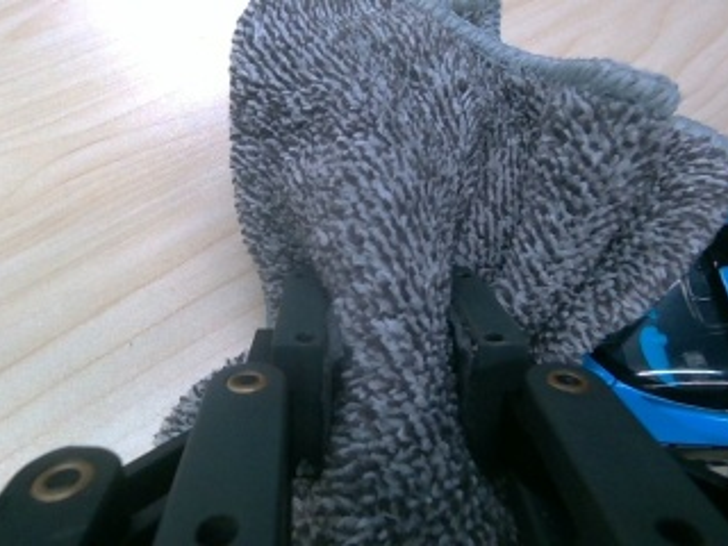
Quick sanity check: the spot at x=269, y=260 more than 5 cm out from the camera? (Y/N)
Y
